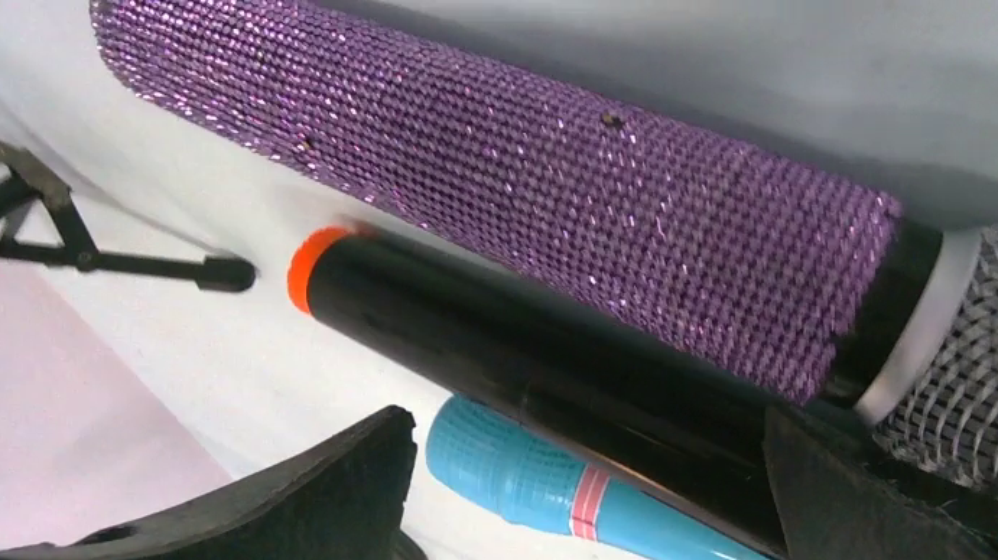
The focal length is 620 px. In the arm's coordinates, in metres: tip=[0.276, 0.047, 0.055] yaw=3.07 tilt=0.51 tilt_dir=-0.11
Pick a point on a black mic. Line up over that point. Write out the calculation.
Black mic: at (553, 368)
Spot straight below the gripper: (635, 351)
Offset right in the image ≈ -0.020 m
Offset up in the image ≈ -0.007 m
Image right, in the arm's axes = (cos(yaw), sin(yaw)) = (cos(3.07), sin(3.07)) = (-0.997, 0.072)
Image up, in the arm's axes = (-sin(yaw), cos(yaw)) = (-0.072, -0.997)
Move = offset right · image right + offset up · image up = -0.020 · (-0.997, 0.072) + (-0.007) · (-0.072, -0.997) = (0.020, 0.006) m
Goal = tip + move = (0.276, 0.047) + (0.020, 0.006) = (0.296, 0.053) m
Length of the move = √(0.020² + 0.006²) = 0.021 m
Lined up already (within 0.02 m)? 0.021 ≥ 0.02, so no
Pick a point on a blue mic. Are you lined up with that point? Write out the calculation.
Blue mic: at (579, 491)
Spot straight below the gripper: (635, 351)
Offset right in the image ≈ -0.010 m
Offset up in the image ≈ -0.062 m
Image right, in the arm's axes = (cos(yaw), sin(yaw)) = (cos(3.07), sin(3.07)) = (-0.997, 0.072)
Image up, in the arm's axes = (-sin(yaw), cos(yaw)) = (-0.072, -0.997)
Move = offset right · image right + offset up · image up = -0.010 · (-0.997, 0.072) + (-0.062) · (-0.072, -0.997) = (0.014, 0.061) m
Goal = tip + move = (0.276, 0.047) + (0.014, 0.061) = (0.290, 0.108) m
Length of the move = √(0.014² + 0.061²) = 0.063 m
Lined up (within 0.02 m)? 0.063 ≥ 0.02, so no
